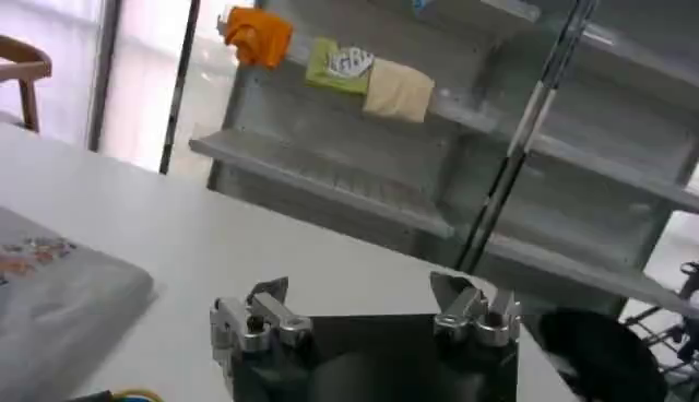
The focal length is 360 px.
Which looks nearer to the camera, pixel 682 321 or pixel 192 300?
pixel 192 300

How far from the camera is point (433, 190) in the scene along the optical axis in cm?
153.1

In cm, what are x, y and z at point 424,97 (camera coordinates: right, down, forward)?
(21.3, -33.3, 109.3)

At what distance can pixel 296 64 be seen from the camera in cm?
109.3

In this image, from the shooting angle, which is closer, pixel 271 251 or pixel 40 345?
pixel 40 345

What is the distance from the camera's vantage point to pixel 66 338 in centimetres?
26.4

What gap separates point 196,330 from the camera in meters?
0.316

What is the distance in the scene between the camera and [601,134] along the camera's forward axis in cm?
147.5

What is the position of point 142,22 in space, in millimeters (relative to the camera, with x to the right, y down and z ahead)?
(-951, -835, 1611)

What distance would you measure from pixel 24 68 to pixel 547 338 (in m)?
2.196

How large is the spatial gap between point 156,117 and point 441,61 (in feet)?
4.357

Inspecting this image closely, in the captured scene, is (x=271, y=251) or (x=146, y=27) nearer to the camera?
(x=271, y=251)

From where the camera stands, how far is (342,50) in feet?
3.517

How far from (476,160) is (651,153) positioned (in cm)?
83.1

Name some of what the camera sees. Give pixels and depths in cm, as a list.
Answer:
- shirt (59, 300): 28.5 cm

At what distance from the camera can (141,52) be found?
1.646 meters

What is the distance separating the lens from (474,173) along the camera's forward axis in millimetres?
1263

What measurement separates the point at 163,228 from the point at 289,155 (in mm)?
927
